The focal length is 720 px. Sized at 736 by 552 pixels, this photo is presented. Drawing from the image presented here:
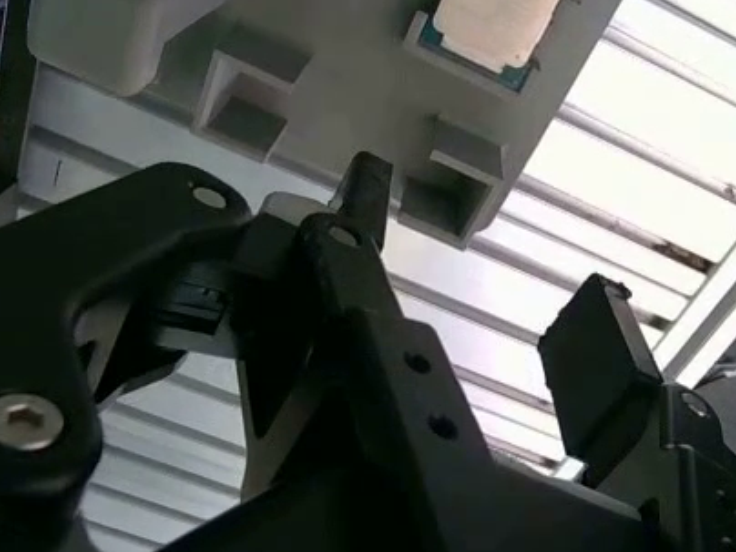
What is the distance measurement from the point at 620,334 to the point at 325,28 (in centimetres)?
22.5

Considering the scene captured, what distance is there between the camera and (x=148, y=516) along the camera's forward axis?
507 mm

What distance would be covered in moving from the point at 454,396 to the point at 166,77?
11.30 inches

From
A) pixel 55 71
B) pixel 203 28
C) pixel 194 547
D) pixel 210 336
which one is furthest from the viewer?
pixel 55 71

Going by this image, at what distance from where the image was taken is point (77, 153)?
0.366 meters

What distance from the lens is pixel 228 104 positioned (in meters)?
0.324

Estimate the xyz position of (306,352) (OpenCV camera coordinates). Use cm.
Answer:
(-0.8, 1.1, 10.0)

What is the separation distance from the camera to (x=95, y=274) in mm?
85

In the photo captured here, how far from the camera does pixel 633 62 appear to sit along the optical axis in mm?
307

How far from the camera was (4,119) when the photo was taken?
340mm

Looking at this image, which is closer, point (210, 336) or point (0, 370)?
point (0, 370)

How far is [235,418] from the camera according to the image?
0.446 metres

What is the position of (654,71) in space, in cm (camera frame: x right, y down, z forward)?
(12.7, -9.0, 30.9)

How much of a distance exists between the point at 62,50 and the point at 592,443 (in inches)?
6.16

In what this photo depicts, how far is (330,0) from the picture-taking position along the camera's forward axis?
30.5 centimetres

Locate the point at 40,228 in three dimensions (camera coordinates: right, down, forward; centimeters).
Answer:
(-3.8, -0.6, 8.8)

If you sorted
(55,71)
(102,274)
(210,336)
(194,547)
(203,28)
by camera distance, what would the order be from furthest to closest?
(55,71)
(203,28)
(210,336)
(102,274)
(194,547)

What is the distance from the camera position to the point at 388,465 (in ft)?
0.241

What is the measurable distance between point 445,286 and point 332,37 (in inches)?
5.48

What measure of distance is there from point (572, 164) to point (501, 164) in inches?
1.78

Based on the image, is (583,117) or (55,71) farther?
(55,71)

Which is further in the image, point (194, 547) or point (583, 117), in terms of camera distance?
point (583, 117)

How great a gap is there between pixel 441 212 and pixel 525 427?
0.547 feet
